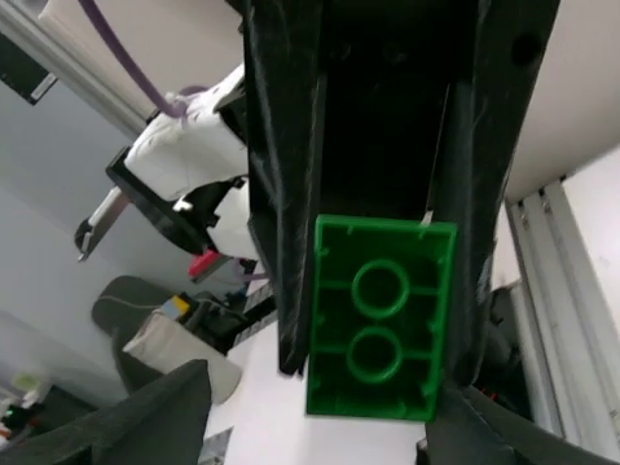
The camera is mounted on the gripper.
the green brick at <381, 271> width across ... 1.2 inches
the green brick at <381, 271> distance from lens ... 4.6 inches
